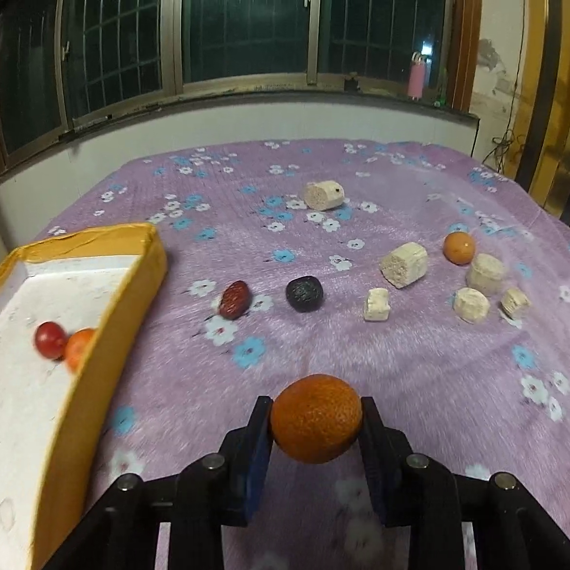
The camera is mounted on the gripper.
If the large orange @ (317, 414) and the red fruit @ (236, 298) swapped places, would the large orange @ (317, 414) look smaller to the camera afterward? yes
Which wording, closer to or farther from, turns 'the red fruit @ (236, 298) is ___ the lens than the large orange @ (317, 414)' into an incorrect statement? closer to
